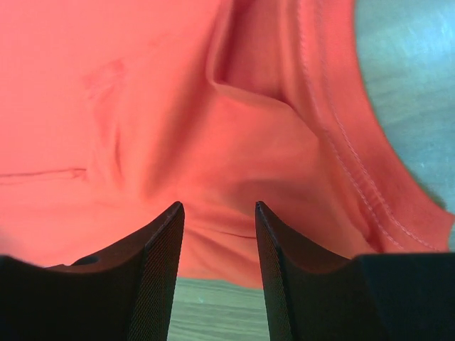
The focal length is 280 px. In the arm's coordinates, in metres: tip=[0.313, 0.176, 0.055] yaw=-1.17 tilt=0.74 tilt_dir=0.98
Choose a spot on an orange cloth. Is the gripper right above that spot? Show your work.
Orange cloth: pixel (217, 106)
Going straight down, the gripper lands at: (244, 189)
Offset right in the image ≈ -0.019 m
Offset up in the image ≈ 0.052 m
Image right, in the arm's axes = (cos(yaw), sin(yaw)) = (cos(-1.17), sin(-1.17)) = (0.390, -0.921)
Image up, in the arm's axes = (-sin(yaw), cos(yaw)) = (0.921, 0.390)
Move = offset right × image right + offset up × image up = -0.019 × (0.390, -0.921) + 0.052 × (0.921, 0.390) = (0.040, 0.038) m
Target = tip + move = (0.313, 0.176) + (0.040, 0.038) = (0.353, 0.214) m
Distance to move = √(0.040² + 0.038²) = 0.055 m
Lined up (within 0.02 m)? 0.055 ≥ 0.02, so no
